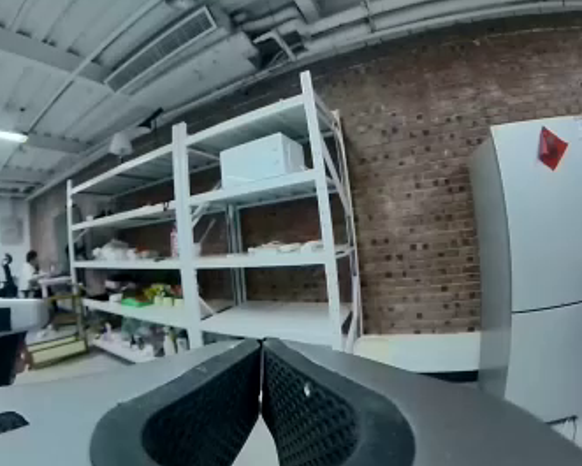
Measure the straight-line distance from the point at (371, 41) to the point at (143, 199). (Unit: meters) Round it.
2.9m
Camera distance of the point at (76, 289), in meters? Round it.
2.5m
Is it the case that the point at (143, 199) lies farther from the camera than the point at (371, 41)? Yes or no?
Yes
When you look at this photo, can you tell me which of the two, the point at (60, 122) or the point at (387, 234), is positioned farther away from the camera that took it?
The point at (60, 122)
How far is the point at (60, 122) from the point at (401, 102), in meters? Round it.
4.1m
